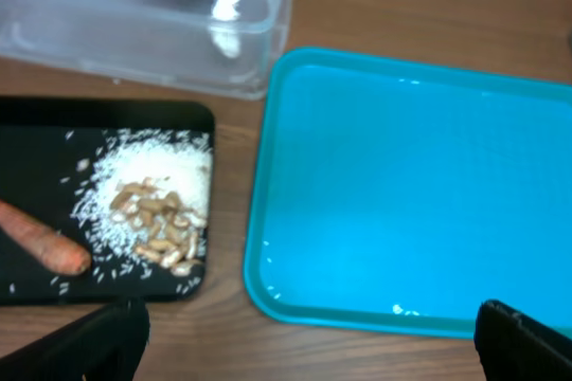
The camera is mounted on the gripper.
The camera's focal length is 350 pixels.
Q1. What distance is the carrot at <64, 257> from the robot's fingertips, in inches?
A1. about 11.0 in

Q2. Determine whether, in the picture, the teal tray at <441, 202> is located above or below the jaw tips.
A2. above

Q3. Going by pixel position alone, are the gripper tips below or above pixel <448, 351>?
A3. above

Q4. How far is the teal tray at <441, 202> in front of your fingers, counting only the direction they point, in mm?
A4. about 255 mm

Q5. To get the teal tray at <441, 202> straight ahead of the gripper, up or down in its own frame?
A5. down

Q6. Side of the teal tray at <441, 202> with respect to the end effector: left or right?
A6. right

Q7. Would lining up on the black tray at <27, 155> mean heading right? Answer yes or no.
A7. no

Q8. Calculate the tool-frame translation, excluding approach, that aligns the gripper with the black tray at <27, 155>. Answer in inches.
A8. 11.0 in left, 1.7 in down

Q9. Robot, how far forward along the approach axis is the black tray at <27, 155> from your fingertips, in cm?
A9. about 24.2 cm

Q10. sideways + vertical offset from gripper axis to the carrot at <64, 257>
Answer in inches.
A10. 8.2 in left, 4.0 in down

